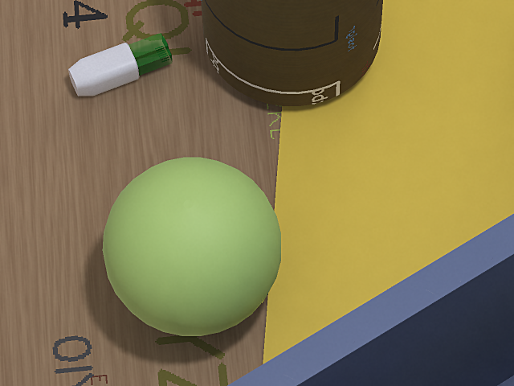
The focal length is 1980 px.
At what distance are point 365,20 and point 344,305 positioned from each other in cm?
11.0

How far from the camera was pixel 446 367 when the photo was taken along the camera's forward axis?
687 mm

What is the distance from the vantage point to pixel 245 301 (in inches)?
28.31

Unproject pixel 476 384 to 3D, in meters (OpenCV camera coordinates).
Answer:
(0.080, 0.070, 0.724)

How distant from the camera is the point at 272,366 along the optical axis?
618mm

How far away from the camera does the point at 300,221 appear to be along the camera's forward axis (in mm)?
777

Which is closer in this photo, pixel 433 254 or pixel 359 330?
pixel 359 330

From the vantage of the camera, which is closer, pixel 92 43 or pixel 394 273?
pixel 394 273

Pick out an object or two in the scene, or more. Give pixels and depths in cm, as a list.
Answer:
- ball [192,246]: 70.4 cm

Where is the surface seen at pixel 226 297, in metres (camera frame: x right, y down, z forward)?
(-0.011, 0.037, 0.712)

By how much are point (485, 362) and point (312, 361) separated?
111 millimetres

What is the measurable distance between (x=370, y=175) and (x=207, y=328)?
106 millimetres

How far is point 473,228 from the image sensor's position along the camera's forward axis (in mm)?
775

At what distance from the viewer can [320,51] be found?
762 mm

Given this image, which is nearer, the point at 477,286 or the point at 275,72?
the point at 477,286

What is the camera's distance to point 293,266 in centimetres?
76.8

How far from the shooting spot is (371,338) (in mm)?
622

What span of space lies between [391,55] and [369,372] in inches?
8.08
